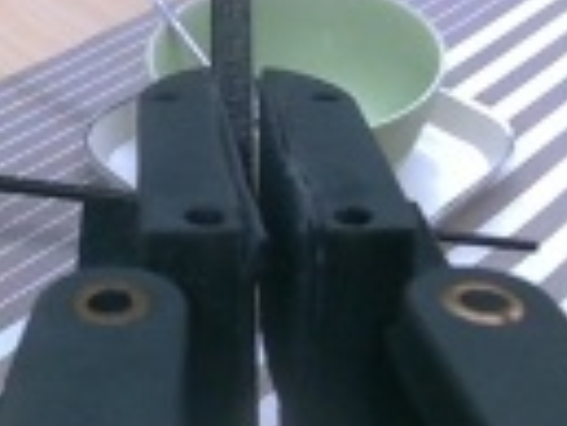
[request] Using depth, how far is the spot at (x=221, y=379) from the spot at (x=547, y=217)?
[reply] around 14.1 in
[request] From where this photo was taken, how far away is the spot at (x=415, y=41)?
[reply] around 16.2 in
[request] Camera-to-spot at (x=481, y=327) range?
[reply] around 2.8 in
